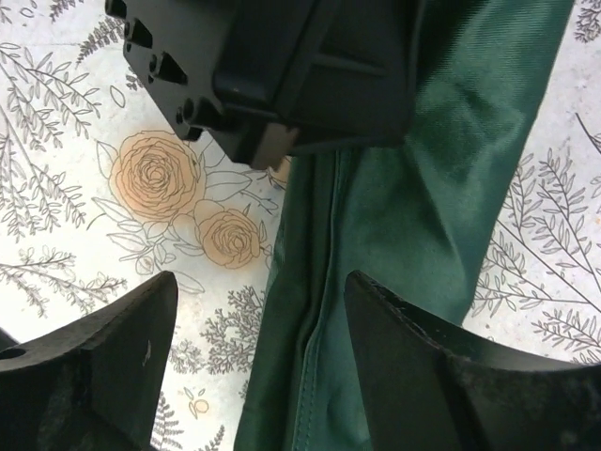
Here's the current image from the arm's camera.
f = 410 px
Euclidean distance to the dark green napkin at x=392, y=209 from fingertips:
6 cm
